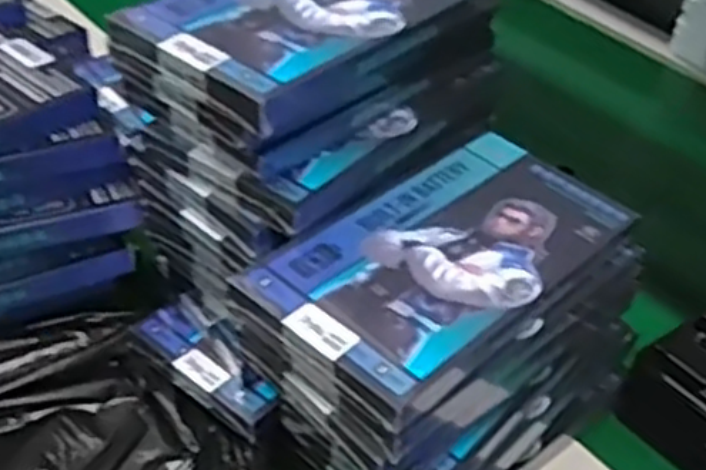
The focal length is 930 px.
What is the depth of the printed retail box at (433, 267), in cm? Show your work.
Endpoints: (275, 386), (603, 195)
Actual size ≈ 16.6 cm
Size in pixels = √((603 - 275)² + (386 - 195)²) = 380 px
Depth = focal length · actual size / size in pixels = 930 · 16.6 / 380 = 40.6 cm
